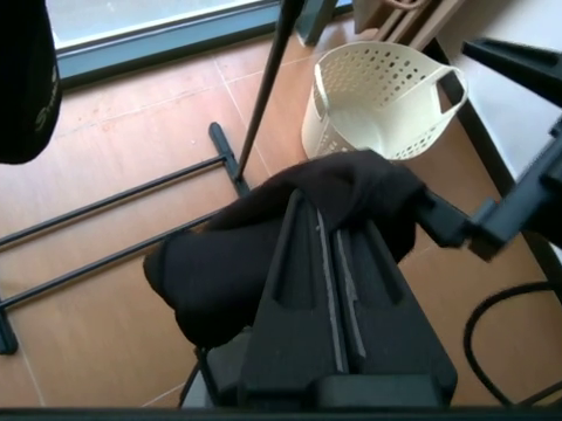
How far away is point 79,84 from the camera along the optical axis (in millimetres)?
1221

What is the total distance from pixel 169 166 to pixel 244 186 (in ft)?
0.789

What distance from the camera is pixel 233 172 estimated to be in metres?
1.241

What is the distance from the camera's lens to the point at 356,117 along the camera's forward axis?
4.578 feet

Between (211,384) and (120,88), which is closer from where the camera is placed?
(211,384)

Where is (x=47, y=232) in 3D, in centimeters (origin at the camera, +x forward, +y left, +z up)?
(108.2, 64.9, -6.0)

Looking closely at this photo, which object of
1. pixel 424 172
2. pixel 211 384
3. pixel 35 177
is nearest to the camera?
pixel 211 384

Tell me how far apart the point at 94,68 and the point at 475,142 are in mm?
1434

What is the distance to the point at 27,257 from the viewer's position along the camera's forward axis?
41.50 inches

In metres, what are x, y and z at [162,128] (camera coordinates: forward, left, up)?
(1.240, 0.380, 0.265)

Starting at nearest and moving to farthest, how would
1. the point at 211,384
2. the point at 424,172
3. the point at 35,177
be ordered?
the point at 211,384 → the point at 35,177 → the point at 424,172

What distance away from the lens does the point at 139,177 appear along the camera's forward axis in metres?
1.181

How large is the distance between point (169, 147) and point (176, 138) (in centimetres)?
4.0

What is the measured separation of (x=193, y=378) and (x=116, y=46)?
1042 millimetres

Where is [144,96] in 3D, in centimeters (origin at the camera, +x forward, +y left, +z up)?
(125.6, 44.2, 37.1)

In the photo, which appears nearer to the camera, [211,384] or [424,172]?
[211,384]

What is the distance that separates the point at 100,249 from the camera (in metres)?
1.099

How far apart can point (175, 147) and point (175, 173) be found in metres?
0.093

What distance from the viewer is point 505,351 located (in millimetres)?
1324

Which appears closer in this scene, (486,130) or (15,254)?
(15,254)

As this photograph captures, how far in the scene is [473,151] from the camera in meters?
1.534

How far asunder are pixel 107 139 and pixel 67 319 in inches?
21.05

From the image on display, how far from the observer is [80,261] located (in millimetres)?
1079
